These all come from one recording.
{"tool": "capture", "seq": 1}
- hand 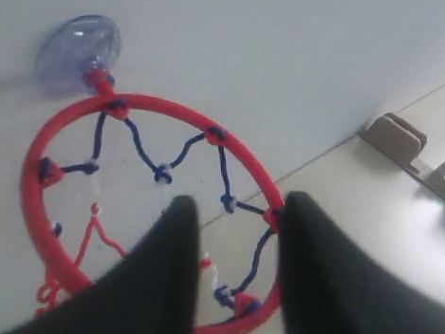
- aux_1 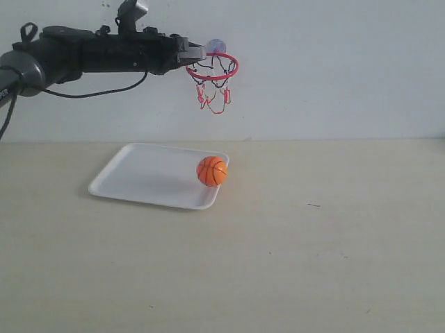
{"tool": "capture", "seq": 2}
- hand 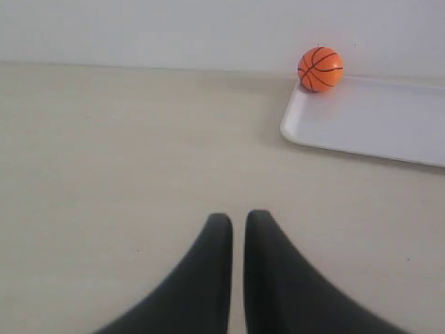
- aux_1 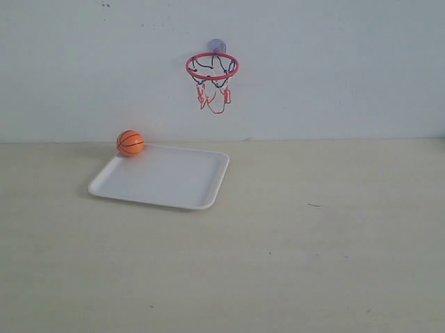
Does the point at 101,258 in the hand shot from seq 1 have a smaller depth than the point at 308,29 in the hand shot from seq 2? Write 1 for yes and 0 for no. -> 1
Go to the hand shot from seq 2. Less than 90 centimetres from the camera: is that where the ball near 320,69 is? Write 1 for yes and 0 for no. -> 1
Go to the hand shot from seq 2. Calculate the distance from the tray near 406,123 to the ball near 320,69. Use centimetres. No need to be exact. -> approximately 13 centimetres
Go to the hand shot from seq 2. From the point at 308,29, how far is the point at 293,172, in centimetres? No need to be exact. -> approximately 26 centimetres
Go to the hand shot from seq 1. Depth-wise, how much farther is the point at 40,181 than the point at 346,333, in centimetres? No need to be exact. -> approximately 9 centimetres
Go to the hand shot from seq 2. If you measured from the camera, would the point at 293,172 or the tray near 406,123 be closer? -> the point at 293,172
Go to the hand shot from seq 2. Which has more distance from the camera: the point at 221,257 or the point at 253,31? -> the point at 253,31
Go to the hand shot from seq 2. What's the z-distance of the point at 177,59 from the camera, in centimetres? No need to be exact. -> approximately 67 centimetres
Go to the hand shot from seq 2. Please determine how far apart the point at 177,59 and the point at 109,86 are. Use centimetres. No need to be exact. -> approximately 11 centimetres
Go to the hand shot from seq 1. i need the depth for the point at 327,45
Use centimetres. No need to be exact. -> approximately 39 centimetres
